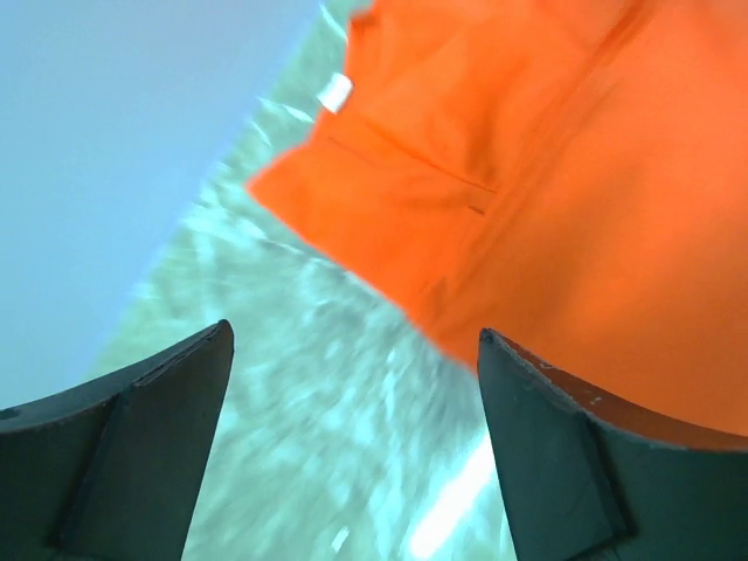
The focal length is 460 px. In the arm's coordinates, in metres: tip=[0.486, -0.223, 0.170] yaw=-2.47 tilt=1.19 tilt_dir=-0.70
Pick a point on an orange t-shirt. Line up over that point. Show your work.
Orange t-shirt: pixel (526, 175)
Going straight down, the gripper lands at: (468, 370)
Error right in the picture ≈ 0.044 m
Error up in the picture ≈ 0.110 m
Picture right, in the arm's axes = (cos(yaw), sin(yaw)) = (cos(-2.47), sin(-2.47)) = (-0.783, -0.622)
Picture up, in the arm's axes = (-sin(yaw), cos(yaw)) = (0.622, -0.783)
Move = error right · picture right + error up · picture up = 0.044 · (-0.783, -0.622) + 0.110 · (0.622, -0.783) = (0.034, -0.113) m
New position = tip + move = (0.486, -0.223) + (0.034, -0.113) = (0.520, -0.336) m
Distance to move = √(0.034² + (-0.113)²) = 0.118 m
Lined up before the move (within 0.02 m)? 0.118 ≥ 0.02, so no
